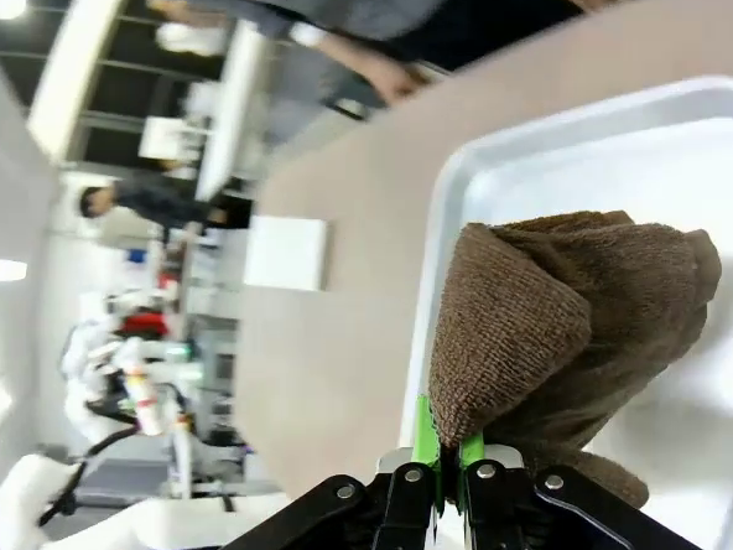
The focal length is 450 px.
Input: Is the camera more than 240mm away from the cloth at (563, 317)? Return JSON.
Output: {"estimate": false}
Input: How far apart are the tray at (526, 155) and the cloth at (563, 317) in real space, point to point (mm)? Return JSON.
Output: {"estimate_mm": 265}
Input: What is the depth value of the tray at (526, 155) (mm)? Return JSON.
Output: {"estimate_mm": 336}
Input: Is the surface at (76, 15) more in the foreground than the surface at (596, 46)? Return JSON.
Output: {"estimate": false}
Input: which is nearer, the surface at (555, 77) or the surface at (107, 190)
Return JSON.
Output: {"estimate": "surface at (555, 77)"}
